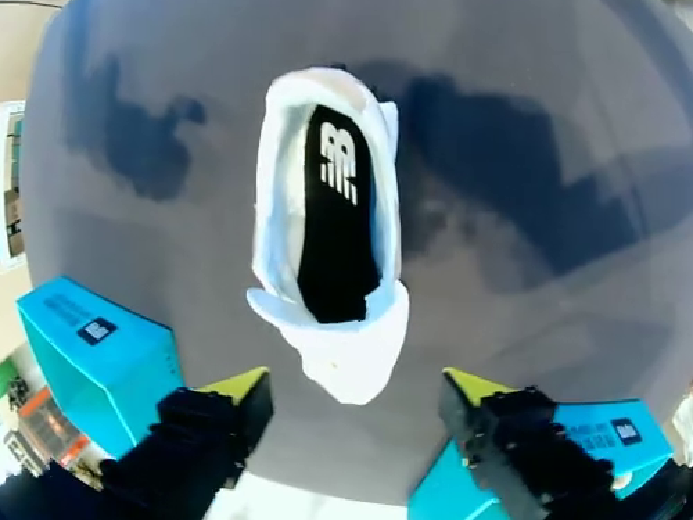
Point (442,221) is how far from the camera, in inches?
That's 9.9 inches.
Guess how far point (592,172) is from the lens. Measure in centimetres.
Its depth is about 20.5 centimetres.
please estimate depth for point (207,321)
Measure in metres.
I'd estimate 0.333 metres.
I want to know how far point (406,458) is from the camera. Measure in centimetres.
35.7 centimetres or so.
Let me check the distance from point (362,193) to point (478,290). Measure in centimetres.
Best guess: 15.2 centimetres.
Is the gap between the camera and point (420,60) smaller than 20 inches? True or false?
true
